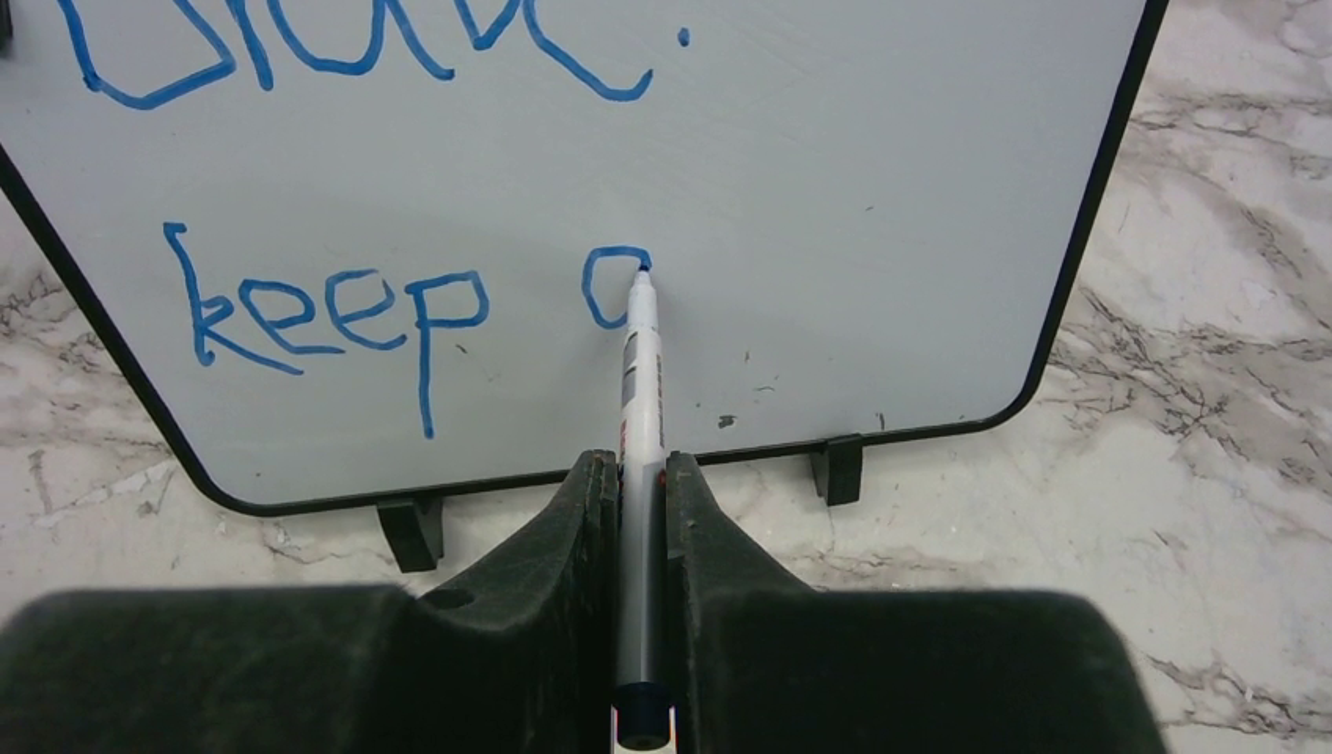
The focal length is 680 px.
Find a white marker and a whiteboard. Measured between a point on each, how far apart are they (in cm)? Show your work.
White marker: pixel (640, 679), depth: about 9.8 cm
Whiteboard: pixel (349, 192), depth: about 18.0 cm
Offset across the image: about 12.3 cm
Depth offset = 18.0 - 9.8 = 8.2 cm
Distance = sqrt(offset across the image^2 + depth offset^2) = sqrt(12.3^2 + 8.2^2) = 14.8 cm
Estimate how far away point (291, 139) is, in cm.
17.0
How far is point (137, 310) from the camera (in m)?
0.192
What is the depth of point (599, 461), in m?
0.136
